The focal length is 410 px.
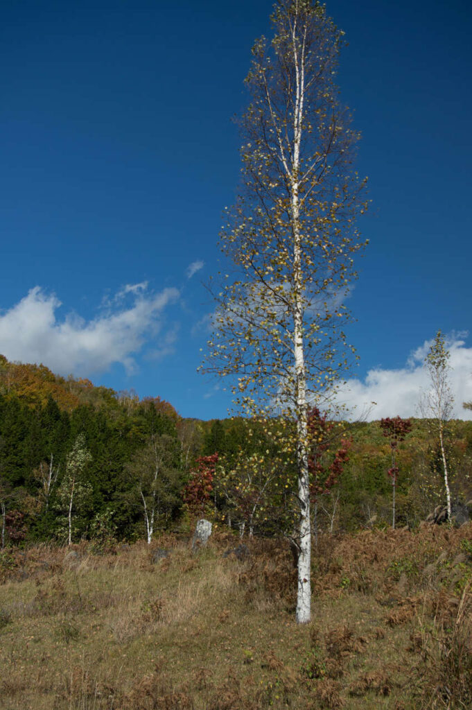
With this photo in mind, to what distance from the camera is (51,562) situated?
532 inches

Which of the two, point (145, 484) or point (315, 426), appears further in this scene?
point (145, 484)

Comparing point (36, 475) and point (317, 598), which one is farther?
point (36, 475)

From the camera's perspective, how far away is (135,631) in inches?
316

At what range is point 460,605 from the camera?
452cm

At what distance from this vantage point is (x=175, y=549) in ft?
47.2

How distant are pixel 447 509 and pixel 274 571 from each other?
46.9 ft

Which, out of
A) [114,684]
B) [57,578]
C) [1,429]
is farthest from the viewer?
[1,429]

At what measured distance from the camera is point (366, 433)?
7650 cm

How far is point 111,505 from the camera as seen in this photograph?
48562 mm

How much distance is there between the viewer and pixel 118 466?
2008 inches

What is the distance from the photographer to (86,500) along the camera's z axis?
4616 centimetres

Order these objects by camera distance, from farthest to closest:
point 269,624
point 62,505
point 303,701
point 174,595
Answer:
1. point 62,505
2. point 174,595
3. point 269,624
4. point 303,701

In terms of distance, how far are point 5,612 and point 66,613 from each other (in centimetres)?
136

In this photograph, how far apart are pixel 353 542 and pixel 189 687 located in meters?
7.16

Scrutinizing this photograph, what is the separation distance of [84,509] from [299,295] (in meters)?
45.4

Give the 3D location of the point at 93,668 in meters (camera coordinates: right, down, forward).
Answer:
(-2.22, 4.88, 6.39)

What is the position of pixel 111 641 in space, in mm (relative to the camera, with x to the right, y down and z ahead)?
(-2339, 5404, 7730)

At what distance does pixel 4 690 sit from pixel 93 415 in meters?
67.8

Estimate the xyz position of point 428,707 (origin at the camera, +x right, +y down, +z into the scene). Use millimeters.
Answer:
(1788, 3271, 3805)

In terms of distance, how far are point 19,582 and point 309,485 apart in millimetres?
9711

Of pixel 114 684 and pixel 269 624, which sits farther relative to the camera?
pixel 269 624

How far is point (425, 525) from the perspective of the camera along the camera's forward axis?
1330 cm
